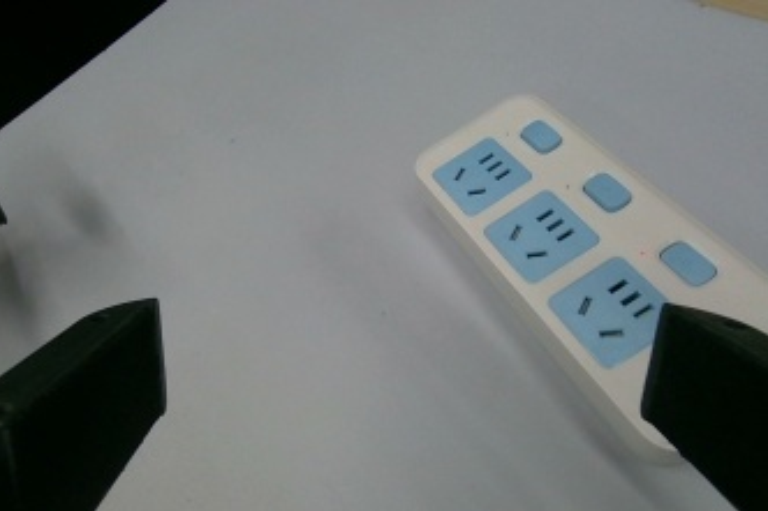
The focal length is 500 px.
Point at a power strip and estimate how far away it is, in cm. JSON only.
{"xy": [614, 248], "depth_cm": 19.3}
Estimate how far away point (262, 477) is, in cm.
22.6
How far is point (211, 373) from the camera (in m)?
0.26
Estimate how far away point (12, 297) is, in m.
0.35
